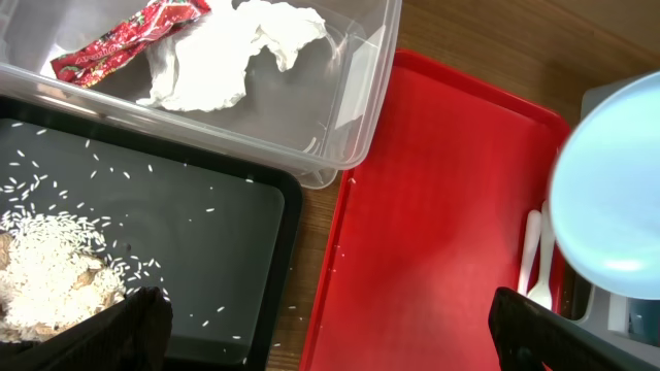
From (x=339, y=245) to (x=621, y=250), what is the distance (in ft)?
0.839

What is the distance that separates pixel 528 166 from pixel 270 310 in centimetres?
35.3

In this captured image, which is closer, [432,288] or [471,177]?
[432,288]

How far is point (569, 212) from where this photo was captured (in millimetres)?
287

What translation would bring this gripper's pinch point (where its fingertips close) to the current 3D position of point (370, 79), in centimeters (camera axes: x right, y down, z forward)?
(3.2, -11.7, 16.6)

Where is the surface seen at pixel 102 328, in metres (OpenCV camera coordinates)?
(-0.048, 0.030, 0.069)

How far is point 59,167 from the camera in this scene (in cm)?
27.2

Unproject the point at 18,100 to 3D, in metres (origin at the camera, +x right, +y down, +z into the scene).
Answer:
(-0.239, -0.066, 0.253)

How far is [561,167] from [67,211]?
40.8 centimetres

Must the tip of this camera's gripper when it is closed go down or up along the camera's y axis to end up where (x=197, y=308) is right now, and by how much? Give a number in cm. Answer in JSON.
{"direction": "down", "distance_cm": 7.3}

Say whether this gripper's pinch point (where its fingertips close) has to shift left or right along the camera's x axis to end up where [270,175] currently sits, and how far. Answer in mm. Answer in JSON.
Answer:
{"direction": "left", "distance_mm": 55}

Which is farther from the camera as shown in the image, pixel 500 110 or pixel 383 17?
pixel 500 110

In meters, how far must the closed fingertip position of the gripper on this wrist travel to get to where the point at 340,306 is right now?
0.250

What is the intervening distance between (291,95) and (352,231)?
15.0 cm

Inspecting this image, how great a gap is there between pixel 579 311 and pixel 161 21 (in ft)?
1.811

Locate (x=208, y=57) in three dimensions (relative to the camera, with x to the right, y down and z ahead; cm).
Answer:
(-10.8, -11.5, 29.5)

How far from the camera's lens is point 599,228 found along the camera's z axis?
0.963 ft

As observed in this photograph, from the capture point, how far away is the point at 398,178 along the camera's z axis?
1.194 ft

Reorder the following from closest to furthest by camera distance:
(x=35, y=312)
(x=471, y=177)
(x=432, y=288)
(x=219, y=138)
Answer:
1. (x=219, y=138)
2. (x=35, y=312)
3. (x=432, y=288)
4. (x=471, y=177)

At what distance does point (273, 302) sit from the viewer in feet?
0.995

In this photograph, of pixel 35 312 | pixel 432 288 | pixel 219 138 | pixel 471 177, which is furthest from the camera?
pixel 471 177

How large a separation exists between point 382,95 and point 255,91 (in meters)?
0.134

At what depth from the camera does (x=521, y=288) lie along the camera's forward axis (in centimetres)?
39.1

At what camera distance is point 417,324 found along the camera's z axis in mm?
353

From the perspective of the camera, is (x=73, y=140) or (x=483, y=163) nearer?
(x=73, y=140)

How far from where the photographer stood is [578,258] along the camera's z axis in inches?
11.44

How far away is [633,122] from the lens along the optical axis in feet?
0.886
